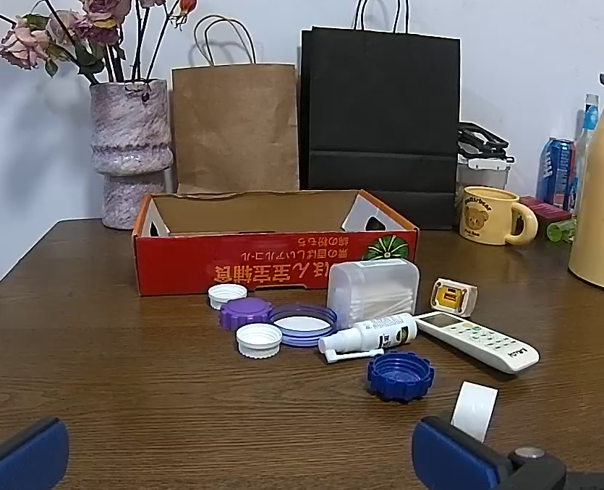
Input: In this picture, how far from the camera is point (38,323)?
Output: About 0.515m.
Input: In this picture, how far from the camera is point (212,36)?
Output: About 0.881m.
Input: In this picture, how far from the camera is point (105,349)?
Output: About 0.474m.
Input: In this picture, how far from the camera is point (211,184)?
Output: About 0.896m.
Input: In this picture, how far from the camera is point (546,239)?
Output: About 0.893m.
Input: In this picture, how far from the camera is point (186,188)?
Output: About 0.906m.
